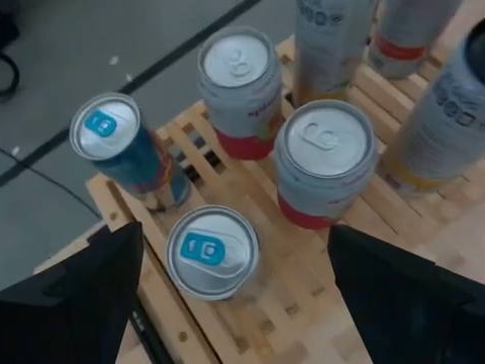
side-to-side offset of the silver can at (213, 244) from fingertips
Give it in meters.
0.011 to the left
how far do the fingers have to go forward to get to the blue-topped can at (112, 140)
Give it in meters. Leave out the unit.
0.121
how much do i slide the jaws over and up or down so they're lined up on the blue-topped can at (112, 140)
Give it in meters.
0.079 to the left, 0.009 up
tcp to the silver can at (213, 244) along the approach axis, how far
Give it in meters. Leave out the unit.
0.063
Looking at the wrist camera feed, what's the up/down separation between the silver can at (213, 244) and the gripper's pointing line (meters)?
0.038 down
